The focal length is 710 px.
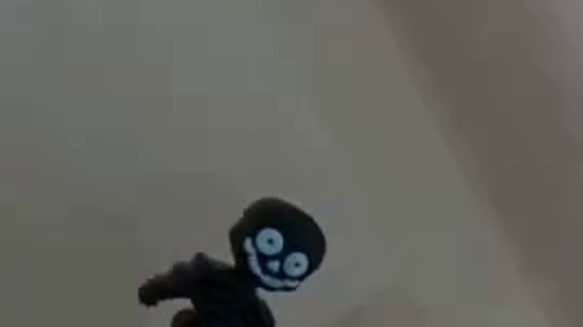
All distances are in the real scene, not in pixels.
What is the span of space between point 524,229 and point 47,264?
8.9 cm

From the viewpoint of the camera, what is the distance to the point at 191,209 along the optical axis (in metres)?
0.119

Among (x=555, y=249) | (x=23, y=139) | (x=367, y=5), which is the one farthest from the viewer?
(x=555, y=249)

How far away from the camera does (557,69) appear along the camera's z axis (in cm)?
14.3

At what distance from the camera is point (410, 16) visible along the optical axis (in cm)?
13.0

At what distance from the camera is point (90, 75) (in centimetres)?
11.0

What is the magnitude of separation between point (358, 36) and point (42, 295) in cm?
6.8

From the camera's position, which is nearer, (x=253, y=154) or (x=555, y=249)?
(x=253, y=154)

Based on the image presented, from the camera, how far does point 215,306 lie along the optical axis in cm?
9.9

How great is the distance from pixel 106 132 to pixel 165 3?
0.072 feet

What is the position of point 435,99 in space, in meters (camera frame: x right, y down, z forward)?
(0.024, -0.011, 0.134)

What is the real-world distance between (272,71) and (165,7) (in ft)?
0.067

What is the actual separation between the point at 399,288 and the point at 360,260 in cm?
1.0

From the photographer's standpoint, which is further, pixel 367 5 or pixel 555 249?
pixel 555 249

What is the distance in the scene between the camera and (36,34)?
0.106 meters

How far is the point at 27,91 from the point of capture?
0.106 metres

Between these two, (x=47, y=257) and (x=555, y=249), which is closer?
(x=47, y=257)

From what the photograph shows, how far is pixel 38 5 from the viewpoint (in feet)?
0.347

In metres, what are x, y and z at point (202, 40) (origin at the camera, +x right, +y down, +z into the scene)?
(-0.015, -0.019, 0.116)

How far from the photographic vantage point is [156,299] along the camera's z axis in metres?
0.102

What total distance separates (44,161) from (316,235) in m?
0.044

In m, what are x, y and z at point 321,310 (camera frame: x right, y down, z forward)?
(0.005, 0.026, 0.130)

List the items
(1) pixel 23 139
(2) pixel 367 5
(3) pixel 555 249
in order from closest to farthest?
(1) pixel 23 139
(2) pixel 367 5
(3) pixel 555 249
